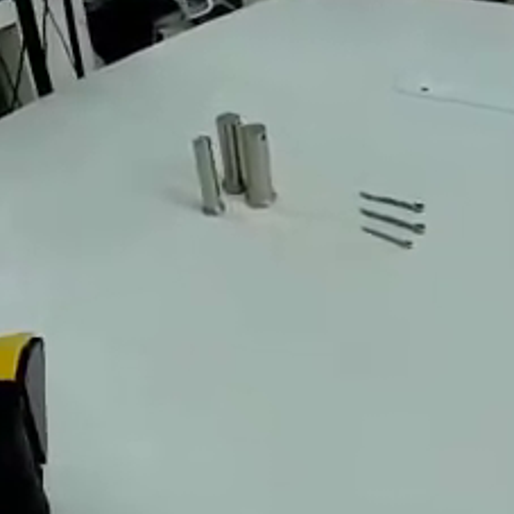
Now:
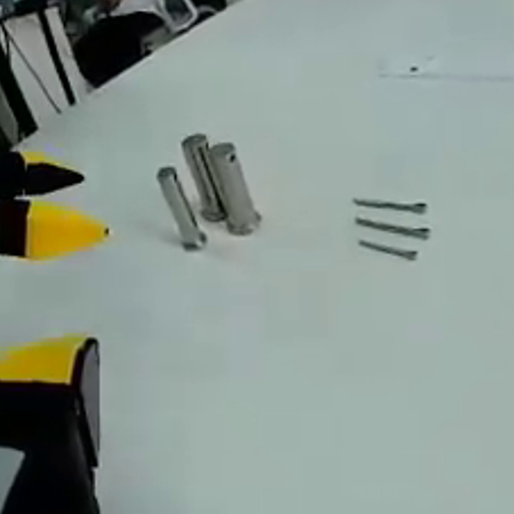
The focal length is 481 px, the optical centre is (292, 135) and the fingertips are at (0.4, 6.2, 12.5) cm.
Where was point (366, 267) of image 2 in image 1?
[369, 253]
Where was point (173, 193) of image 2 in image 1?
[204, 160]
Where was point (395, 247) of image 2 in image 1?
[394, 236]
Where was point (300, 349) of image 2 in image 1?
[304, 311]
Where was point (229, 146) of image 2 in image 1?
[261, 126]
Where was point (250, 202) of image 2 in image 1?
[269, 180]
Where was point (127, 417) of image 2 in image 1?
[142, 363]
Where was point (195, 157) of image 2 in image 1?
[227, 132]
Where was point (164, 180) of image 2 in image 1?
[198, 146]
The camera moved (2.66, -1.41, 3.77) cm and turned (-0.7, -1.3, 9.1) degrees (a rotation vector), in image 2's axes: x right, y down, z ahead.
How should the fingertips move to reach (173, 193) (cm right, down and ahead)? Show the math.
Match in image 1: (204, 160)
Lens distortion: small
Corrected for the turn = (204, 160) rotated by (0.7, 1.3, -9.1) degrees = (220, 167)
Parallax in x = 220 - 173 = 47 px
Pixels from centre = 220 - 292 = -72 px
Depth = (focal length × move right - pixels from centre × move ahead) / parallax = (481 × 2.66 - (-72) × 3.77) / 47 = (1279.46 - (-271.44)) / 47 = 1550.9 / 47 = 33.0 cm
Right of the camera ≈ -8.4 cm
Down from the camera ≈ 4.1 cm
Offset = (right, down, depth) - fingertips = (-8.4, 4.1, 33.0) - (0.4, 6.2, 12.5) = (-8.8, -2.1, 20.5) cm
Between the fingers? no
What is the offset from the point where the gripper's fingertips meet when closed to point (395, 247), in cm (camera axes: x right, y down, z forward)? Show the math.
Match in image 1: (394, 236)
Lens distortion: small
Corrected for the turn = (394, 236) rotated by (0.7, 1.3, -9.1) degrees = (419, 212)
Parallax in y = 212 - 247 = -35 px
Pixels from centre = 212 - 135 = 77 px
Depth = (focal length × move down - pixels from centre × move ahead) / parallax = (481 × (-1.41) - 77 × 3.77) / (-35) = (-678.21 - 290.29) / (-35) = -968.5 / (-35) = 27.7 cm
Right of the camera ≈ 6.1 cm
Down from the camera ≈ 6.7 cm
Offset = (right, down, depth) - fingertips = (6.1, 6.7, 27.7) - (0.4, 6.2, 12.5) = (5.7, 0.5, 15.2) cm
Between the fingers? no
